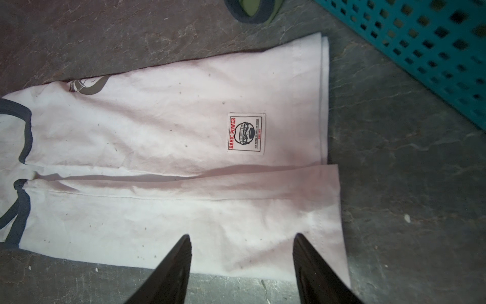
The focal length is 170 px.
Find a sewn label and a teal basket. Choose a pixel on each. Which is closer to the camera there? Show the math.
Sewn label: at (247, 126), depth ≈ 18.1 cm
Teal basket: at (431, 34), depth ≈ 9.5 cm
Compare the depths: 9.5 < 18.1
Answer: teal basket
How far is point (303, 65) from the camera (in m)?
0.167
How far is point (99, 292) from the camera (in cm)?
22.6
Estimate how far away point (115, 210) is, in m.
0.212
